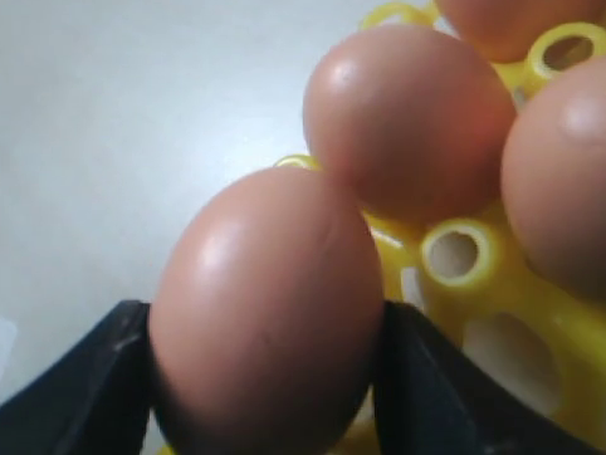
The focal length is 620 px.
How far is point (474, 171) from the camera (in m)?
0.123
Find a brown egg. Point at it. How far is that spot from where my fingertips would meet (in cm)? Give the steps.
Where the fingertips would meet: at (268, 345), depth ≈ 12.0 cm
Brown egg: at (265, 313), depth ≈ 9.4 cm
Forward = object depth - fingertip depth = 9.4 - 12.0 = -2.6 cm
Right of the fingertips ≈ 0.0 cm
Down from the fingertips ≈ -1.2 cm
Total distance = sqrt(forward^2 + right^2 + down^2) = sqrt((-2.6)^2 + 0.0^2 + (-1.2)^2) = 2.9 cm
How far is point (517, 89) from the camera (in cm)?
13.9
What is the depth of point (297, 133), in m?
0.221
